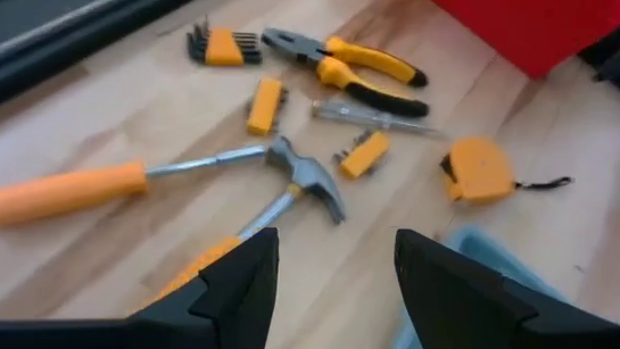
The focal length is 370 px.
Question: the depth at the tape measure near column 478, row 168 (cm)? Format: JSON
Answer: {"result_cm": 31.2}

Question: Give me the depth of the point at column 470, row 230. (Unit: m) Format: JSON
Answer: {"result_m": 0.277}

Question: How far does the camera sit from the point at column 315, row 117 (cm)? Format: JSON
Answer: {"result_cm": 31.1}

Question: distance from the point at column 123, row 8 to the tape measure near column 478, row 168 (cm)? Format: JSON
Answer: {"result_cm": 31.1}

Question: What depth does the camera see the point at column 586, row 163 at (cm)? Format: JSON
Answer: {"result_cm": 38.7}

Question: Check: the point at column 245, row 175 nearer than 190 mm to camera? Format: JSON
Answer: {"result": false}

